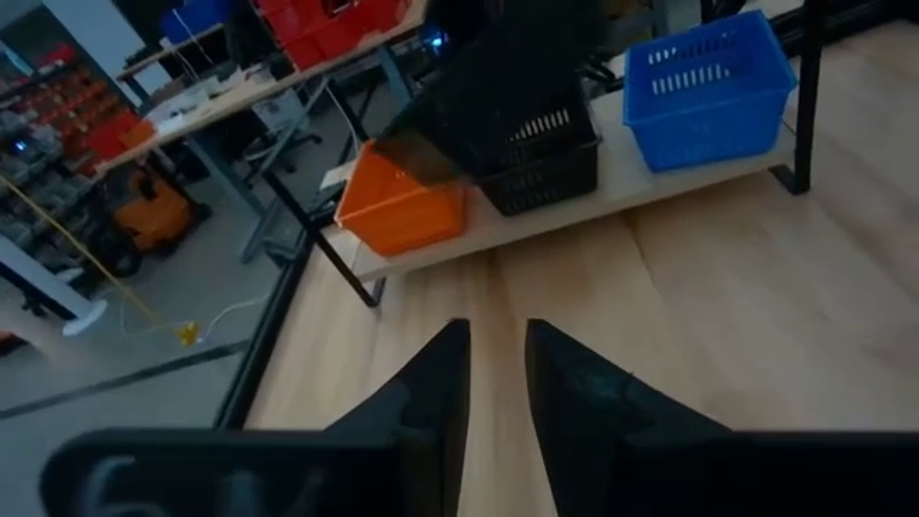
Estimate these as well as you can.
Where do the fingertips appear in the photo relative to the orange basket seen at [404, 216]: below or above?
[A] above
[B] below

[B]

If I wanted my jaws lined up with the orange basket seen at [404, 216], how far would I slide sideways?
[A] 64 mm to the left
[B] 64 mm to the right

[A]

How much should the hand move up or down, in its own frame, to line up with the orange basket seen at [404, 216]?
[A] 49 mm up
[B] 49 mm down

[B]

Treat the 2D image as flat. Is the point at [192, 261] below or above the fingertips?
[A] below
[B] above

[B]

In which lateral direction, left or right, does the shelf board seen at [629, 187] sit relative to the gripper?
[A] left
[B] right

[B]

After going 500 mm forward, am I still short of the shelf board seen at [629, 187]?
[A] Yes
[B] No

[B]

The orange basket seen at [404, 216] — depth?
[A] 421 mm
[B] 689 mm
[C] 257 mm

[A]

